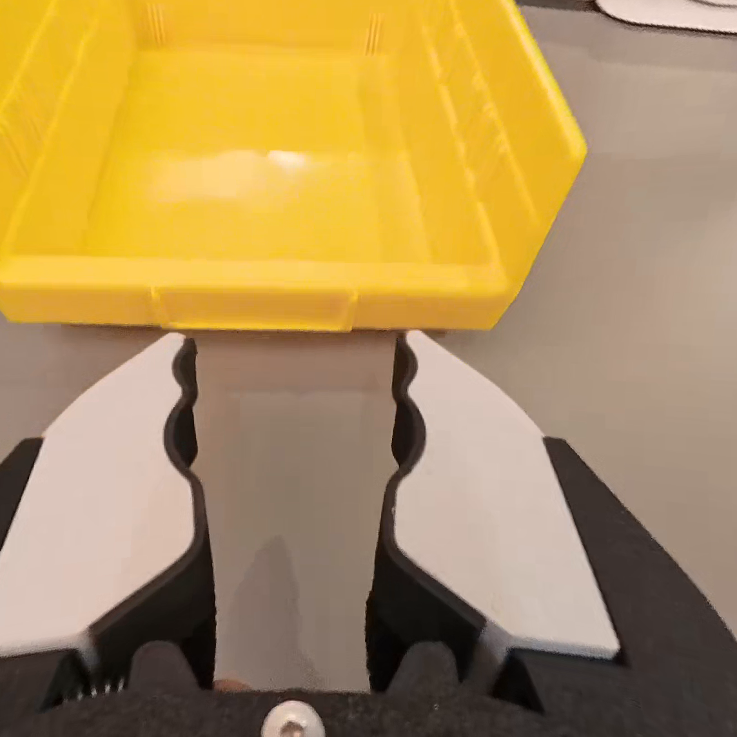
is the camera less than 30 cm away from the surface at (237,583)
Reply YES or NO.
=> YES
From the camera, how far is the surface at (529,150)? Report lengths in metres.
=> 0.205 m
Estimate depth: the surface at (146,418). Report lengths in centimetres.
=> 9.1 cm
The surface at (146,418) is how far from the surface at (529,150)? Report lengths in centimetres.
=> 17.6 cm
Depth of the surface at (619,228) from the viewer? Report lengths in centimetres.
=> 32.6 cm
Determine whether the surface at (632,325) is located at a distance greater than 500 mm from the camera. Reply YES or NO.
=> NO
